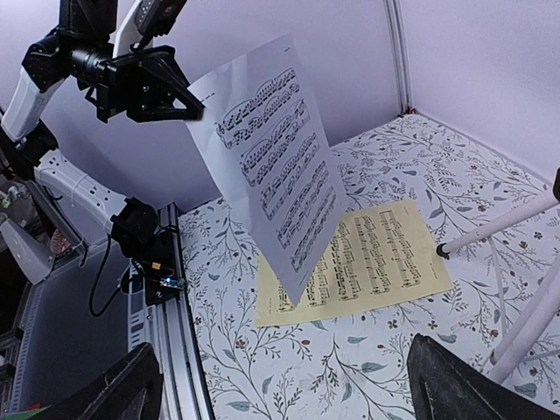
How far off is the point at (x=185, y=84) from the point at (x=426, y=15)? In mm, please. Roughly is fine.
651

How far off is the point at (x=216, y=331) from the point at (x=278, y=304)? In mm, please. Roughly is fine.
105

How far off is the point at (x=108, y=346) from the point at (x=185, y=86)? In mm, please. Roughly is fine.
471

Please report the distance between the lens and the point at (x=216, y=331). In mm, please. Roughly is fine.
426

